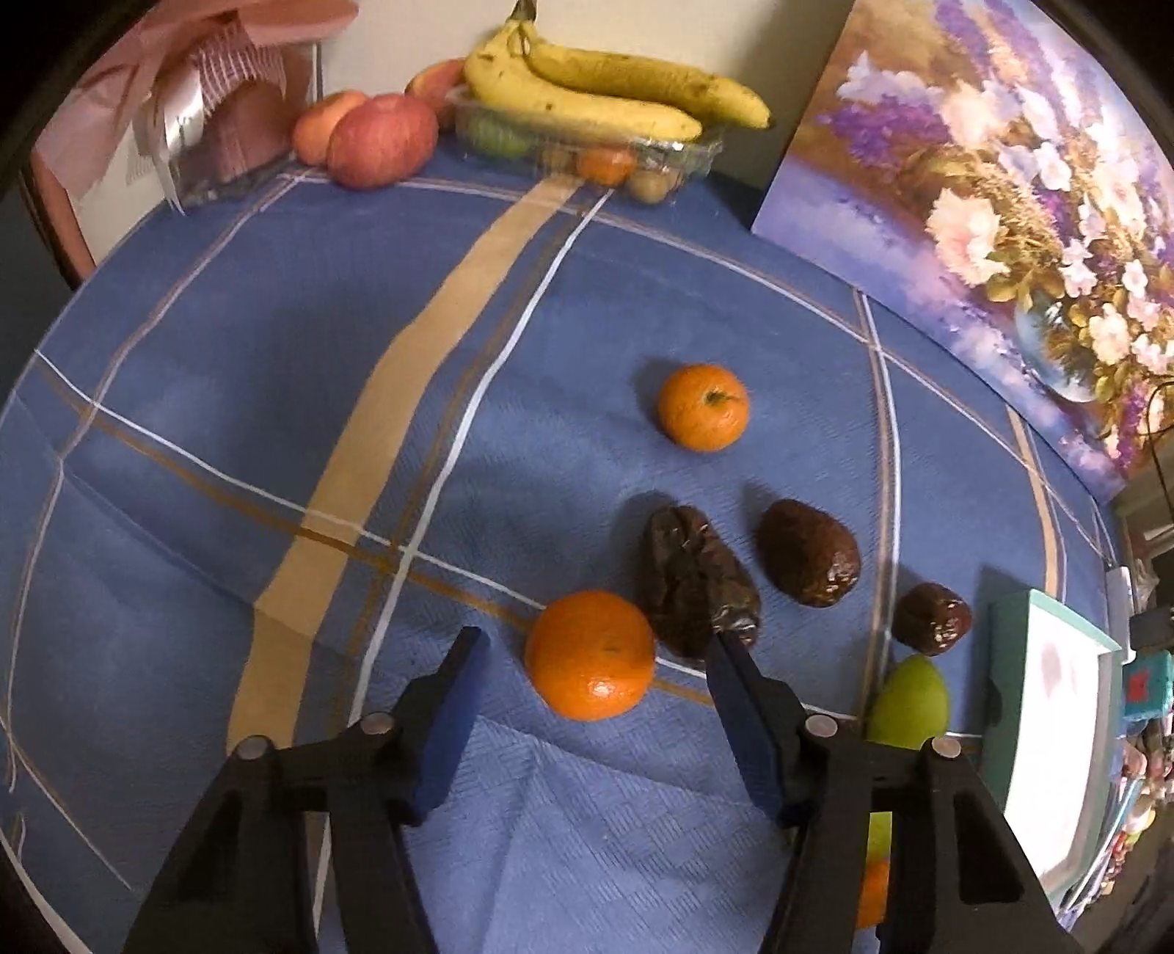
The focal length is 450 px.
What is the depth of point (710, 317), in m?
0.207
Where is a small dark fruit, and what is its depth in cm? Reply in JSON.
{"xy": [932, 618], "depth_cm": 14.8}
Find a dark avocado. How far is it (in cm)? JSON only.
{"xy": [807, 551], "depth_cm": 14.6}
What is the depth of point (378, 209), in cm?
20.2
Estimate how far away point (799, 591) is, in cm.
15.0
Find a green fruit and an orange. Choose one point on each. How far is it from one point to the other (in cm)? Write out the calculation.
Green fruit: pixel (910, 700), depth ≈ 12.9 cm
Orange: pixel (588, 654), depth ≈ 11.4 cm
Offset across the image ≈ 12.6 cm
Depth offset = 12.9 − 11.4 = 1.5 cm
Distance = √(offset across the image² + depth offset²) = √(12.6² + 1.5²) = 12.7 cm
